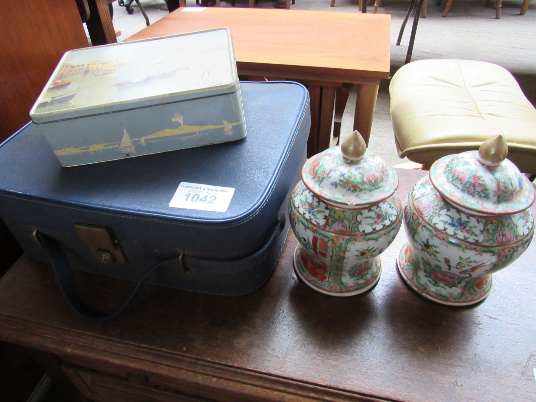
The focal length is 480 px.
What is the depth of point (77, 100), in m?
0.519
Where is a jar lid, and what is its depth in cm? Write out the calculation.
Location: (350, 175)
Edge pixels: (301, 170), (397, 181)
Size in the image = √((397 − 301)² + (181 − 170)²) = 97 px
True size ≈ 9.2 cm
Distance from the camera = focal length × true size ÷ size in the image = 480 × 9.2 ÷ 97 = 45.5 cm
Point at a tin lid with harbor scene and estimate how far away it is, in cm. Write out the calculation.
Location: (139, 74)
Edge pixels: (40, 95), (234, 55)
Size in the image = √((234 − 40)² + (95 − 55)²) = 198 px
True size ≈ 22.7 cm
Distance from the camera = focal length × true size ÷ size in the image = 480 × 22.7 ÷ 198 = 55.0 cm
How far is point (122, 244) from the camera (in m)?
0.538
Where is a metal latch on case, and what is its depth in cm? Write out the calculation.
Location: (101, 242)
Edge pixels: (76, 223), (125, 262)
Size in the image = √((125 − 76)² + (262 − 223)²) = 63 px
True size ≈ 6.9 cm
Distance from the camera = focal length × true size ÷ size in the image = 480 × 6.9 ÷ 63 = 52.6 cm
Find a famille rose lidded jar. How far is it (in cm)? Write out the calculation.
Location: (344, 218)
Edge pixels: (334, 295), (355, 131)
Size in the image = √((355 − 334)² + (295 − 131)²) = 165 px
True size ≈ 16.5 cm
Distance from the camera = focal length × true size ÷ size in the image = 480 × 16.5 ÷ 165 = 48.0 cm
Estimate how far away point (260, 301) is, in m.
0.558
